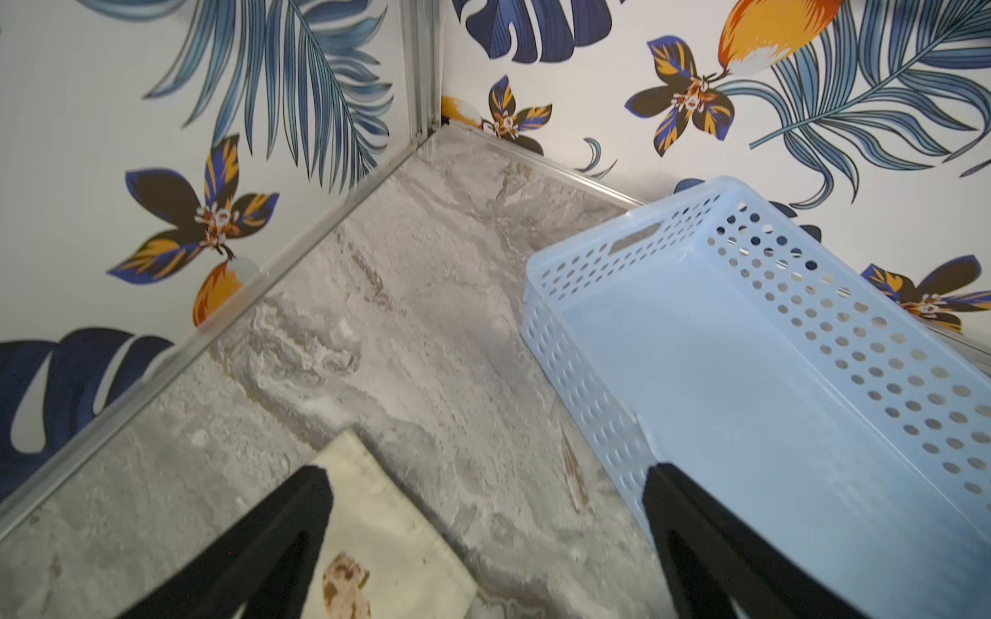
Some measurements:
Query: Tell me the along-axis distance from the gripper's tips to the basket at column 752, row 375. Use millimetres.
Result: 188
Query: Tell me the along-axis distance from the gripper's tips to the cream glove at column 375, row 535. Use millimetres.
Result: 66
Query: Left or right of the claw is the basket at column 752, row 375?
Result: right
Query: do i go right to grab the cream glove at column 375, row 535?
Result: No.
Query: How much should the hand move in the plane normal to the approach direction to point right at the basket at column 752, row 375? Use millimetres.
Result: 242 to the right, 119 down
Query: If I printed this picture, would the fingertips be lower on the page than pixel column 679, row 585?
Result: No.
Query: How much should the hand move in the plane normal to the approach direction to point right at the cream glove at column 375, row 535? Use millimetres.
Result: 70 to the left, 135 down
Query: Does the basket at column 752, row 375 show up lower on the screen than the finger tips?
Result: No.
